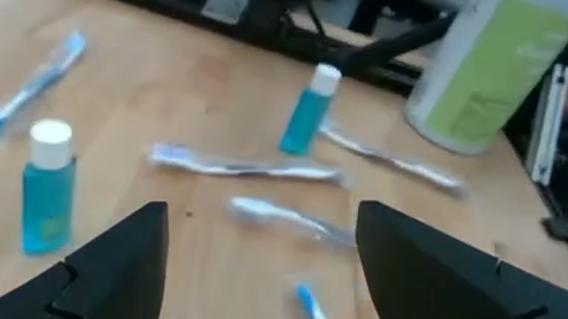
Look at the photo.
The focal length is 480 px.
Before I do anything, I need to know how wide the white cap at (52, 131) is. 22 mm
